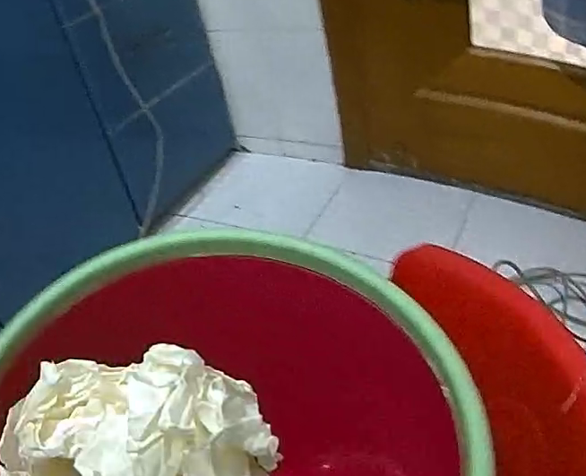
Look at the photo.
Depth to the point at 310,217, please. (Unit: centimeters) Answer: 120.3 centimeters from the camera.
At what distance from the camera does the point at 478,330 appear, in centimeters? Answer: It's 31.2 centimeters away.
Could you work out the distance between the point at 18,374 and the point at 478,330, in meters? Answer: approx 0.261 meters
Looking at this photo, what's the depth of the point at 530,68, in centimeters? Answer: I'd say 96.6 centimeters.
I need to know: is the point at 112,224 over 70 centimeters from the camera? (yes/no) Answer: Yes
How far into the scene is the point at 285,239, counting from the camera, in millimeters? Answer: I'd say 282 millimeters.
